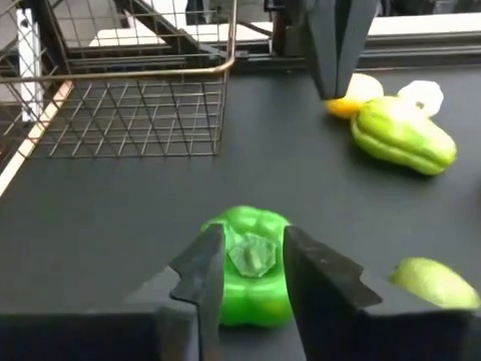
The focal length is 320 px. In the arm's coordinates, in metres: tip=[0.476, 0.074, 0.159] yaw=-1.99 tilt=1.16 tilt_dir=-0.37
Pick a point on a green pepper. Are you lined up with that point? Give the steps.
Green pepper: at (257, 306)
Where the gripper would land if lowered vertically: below the picture
Offset right in the picture ~ -0.003 m
Offset up in the picture ~ 0.019 m
Picture right, in the arm's axes = (cos(yaw), sin(yaw)) = (cos(-1.99), sin(-1.99)) = (-0.407, -0.913)
Picture up, in the arm's axes = (-sin(yaw), cos(yaw)) = (0.913, -0.407)
Move = offset right * picture right + offset up * picture up = -0.003 * (-0.407, -0.913) + 0.019 * (0.913, -0.407) = (0.019, -0.005) m
Target = tip + move = (0.476, 0.074) + (0.019, -0.005) = (0.495, 0.069) m
Length of the move = sqrt(0.019**2 + (-0.005)**2) = 0.01965 m
Lined up (within 0.02 m)? 0.01965 < 0.02, so yes
